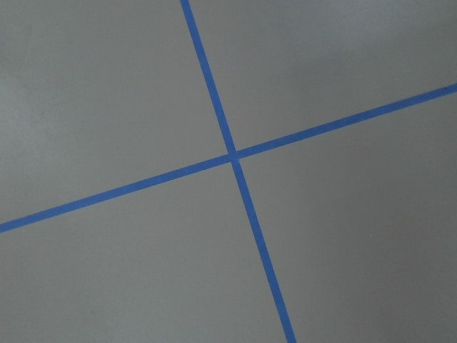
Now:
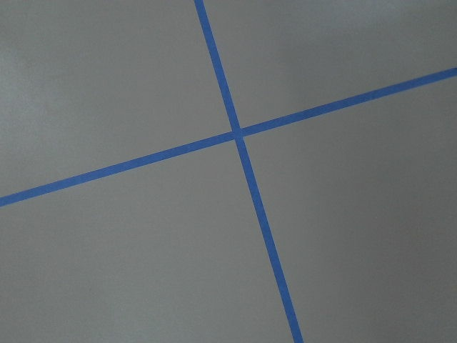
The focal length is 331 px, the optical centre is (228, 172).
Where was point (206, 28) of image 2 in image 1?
[200, 54]
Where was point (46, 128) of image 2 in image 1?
[47, 155]
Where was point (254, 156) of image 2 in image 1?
[250, 177]
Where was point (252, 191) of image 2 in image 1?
[249, 212]
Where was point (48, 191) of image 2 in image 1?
[50, 216]
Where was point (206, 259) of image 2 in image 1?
[205, 280]
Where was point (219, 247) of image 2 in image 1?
[218, 268]
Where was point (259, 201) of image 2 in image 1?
[256, 221]
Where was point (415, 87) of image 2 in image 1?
[406, 107]
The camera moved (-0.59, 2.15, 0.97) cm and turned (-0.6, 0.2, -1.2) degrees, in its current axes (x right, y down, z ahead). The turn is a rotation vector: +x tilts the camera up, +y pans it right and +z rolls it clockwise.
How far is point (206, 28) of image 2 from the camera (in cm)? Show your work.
Same point in image 1: (200, 54)
Lens distortion: small
With the camera's turn undone = (200, 54) rotated by (0.6, -0.2, 1.2) degrees = (201, 49)
Parallax in y = 49 − 28 = 21 px
Pixels from centre = 49 − 172 = -123 px
Depth = (focal length × move down − pixels from centre × move ahead) ÷ parallax = (331 × 2.15 − (-123) × 0.97) ÷ 21 = (711.65 − (-119.31)) ÷ 21 = 830.96 ÷ 21 = 39.6 cm
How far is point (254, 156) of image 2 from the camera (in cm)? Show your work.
Same point in image 1: (250, 177)
Lens distortion: small
With the camera's turn undone = (250, 177) rotated by (0.6, -0.2, 1.2) degrees = (249, 174)
Parallax in y = 174 − 156 = 18 px
Pixels from centre = 174 − 172 = 2 px
Depth = (focal length × move down − pixels from centre × move ahead) ÷ parallax = (331 × 2.15 − 2 × 0.97) ÷ 18 = (711.65 − 1.94) ÷ 18 = 709.71 ÷ 18 = 39.4 cm
